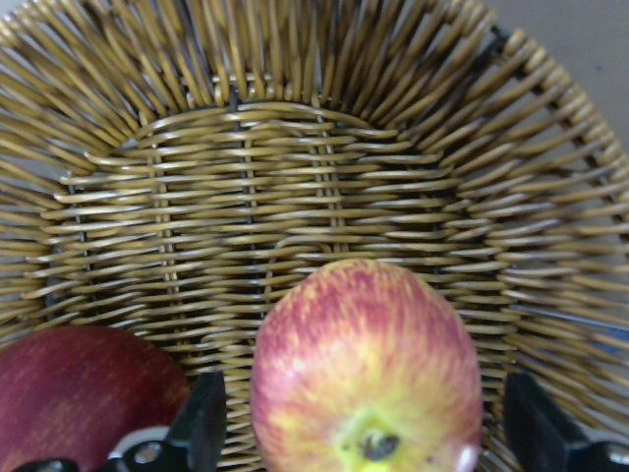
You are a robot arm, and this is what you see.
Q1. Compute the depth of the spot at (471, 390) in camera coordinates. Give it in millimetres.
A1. about 117 mm

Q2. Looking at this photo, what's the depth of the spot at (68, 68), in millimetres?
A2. about 141 mm

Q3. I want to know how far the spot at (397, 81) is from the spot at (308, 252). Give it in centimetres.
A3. about 6.9 cm

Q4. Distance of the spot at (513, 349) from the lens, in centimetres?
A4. about 17.9 cm

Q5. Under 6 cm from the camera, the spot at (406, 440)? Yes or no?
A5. no

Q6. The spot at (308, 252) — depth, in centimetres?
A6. about 17.5 cm

